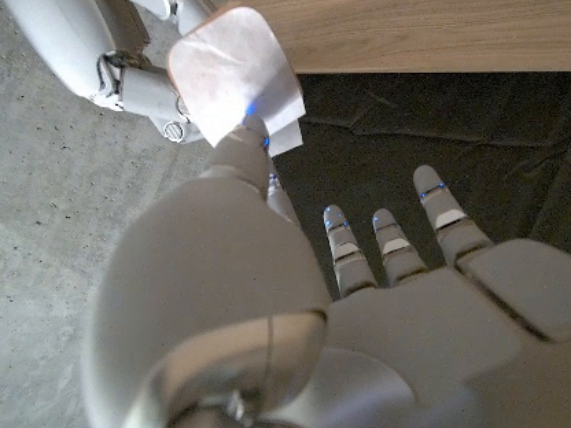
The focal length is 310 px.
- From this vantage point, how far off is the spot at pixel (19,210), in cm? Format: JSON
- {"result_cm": 76.3}
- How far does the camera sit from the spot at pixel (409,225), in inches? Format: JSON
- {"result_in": 20.1}
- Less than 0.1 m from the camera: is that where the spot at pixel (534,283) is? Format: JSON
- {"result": true}
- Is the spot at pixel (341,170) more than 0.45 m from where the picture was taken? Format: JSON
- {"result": true}
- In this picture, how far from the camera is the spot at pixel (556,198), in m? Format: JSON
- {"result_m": 0.362}
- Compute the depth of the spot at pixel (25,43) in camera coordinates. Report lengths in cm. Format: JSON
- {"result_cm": 69.4}
